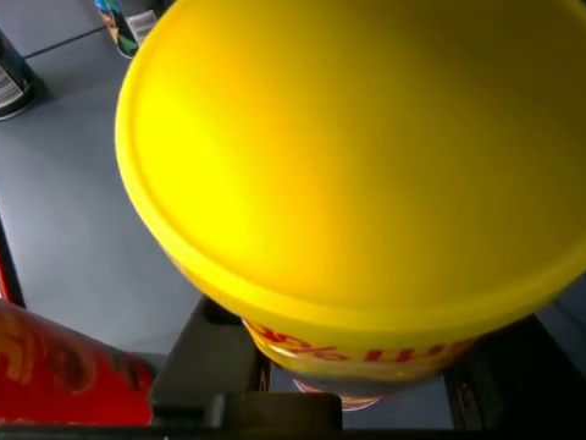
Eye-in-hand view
Distance of the spot at pixel (141, 243) from camera < 20 cm?
(A) Yes
(B) No
Answer: B
Depth estimate for the spot at pixel (143, 313), please.
(A) 27 cm
(B) 6 cm
(C) 13 cm
Answer: A
How far does the spot at pixel (149, 329) lie from the point of view of this shot?
(A) 58 cm
(B) 39 cm
(C) 26 cm
(D) 86 cm
Answer: C
between the spot at pixel (133, 271) and the spot at pixel (110, 27) which is further from camera
(A) the spot at pixel (110, 27)
(B) the spot at pixel (133, 271)
Answer: A
I need to know which is nearer the camera, the spot at pixel (0, 249) or the spot at pixel (354, 419).
(A) the spot at pixel (0, 249)
(B) the spot at pixel (354, 419)
Answer: B
